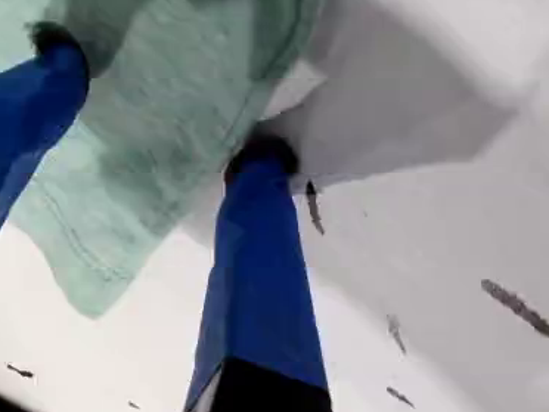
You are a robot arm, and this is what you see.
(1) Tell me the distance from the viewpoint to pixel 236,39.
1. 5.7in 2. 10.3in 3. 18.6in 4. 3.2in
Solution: 1. 5.7in
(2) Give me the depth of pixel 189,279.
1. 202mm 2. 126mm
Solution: 1. 202mm
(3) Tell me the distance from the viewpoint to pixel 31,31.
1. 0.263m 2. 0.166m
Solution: 2. 0.166m
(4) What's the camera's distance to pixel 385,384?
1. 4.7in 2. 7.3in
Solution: 2. 7.3in
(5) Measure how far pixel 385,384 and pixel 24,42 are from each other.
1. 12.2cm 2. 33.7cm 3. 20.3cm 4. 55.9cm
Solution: 1. 12.2cm
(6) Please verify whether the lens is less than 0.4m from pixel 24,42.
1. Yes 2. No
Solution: 1. Yes
